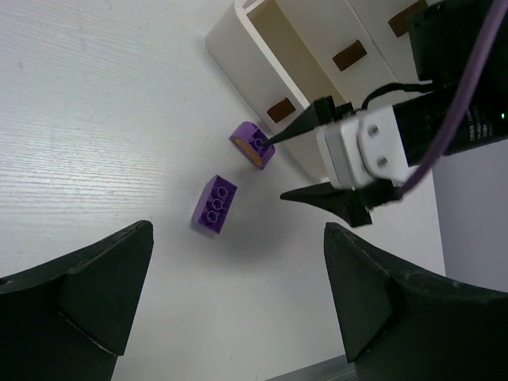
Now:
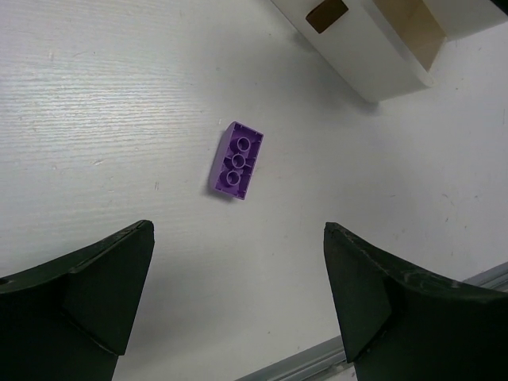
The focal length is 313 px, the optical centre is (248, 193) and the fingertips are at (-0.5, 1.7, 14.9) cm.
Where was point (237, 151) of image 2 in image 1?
[217, 196]
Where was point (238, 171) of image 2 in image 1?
[216, 211]
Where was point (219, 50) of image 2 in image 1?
[209, 125]
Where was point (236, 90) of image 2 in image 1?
[219, 154]
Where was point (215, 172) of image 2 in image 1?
[199, 211]
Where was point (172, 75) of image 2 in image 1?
[174, 138]
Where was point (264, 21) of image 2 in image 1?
[239, 111]
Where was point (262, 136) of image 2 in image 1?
[236, 188]
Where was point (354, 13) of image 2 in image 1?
[299, 113]
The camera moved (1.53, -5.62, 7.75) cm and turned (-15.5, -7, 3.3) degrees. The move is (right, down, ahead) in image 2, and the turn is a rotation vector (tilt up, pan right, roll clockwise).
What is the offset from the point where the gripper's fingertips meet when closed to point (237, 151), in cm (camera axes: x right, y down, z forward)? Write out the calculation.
Same point in image 1: (217, 196)
Lens distortion: small
With the camera's turn undone = (217, 196) rotated by (15.5, 7, -3.3) degrees = (253, 110)
Shift in y = 110 - 151 = -41 px
Pixels from centre = 110 - 193 = -83 px
Depth = (focal length * move down - pixels from centre * move ahead) / shift = (313 * (-5.62) - (-83) * 7.75) / (-41) = (-1759.06 - (-643.25)) / (-41) = -1115.81 / (-41) = 27.2 cm
Right of the camera = (x - centre x) * depth / focal length = (237 - 248) * 27.2 / 313 = -1.0 cm
Down from the camera = (y - centre y) * depth / focal length = (151 - 193) * 27.2 / 313 = -3.6 cm
Offset = (right, down, depth) - fingertips = (-1.0, -3.6, 27.2) - (-0.5, 1.7, 14.9) = (-0.5, -5.3, 12.3) cm
Between the fingers? no
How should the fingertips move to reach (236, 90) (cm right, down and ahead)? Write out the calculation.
Same point in image 1: (219, 154)
Lens distortion: small
With the camera's turn undone = (219, 154) rotated by (15.5, 7, -3.3) degrees = (252, 64)
Shift in y = 64 - 90 = -26 px
Pixels from centre = 64 - 193 = -129 px
Depth = (focal length * move down - pixels from centre * move ahead) / shift = (313 * (-5.62) - (-129) * 7.75) / (-26) = (-1759.06 - (-999.75)) / (-26) = -759.31 / (-26) = 29.2 cm
Right of the camera: about -1.0 cm
Down from the camera: about -9.7 cm
Offset = (right, down, depth) - fingertips = (-1.0, -9.7, 29.2) - (-0.5, 1.7, 14.9) = (-0.5, -11.4, 14.3) cm
Between the fingers? no
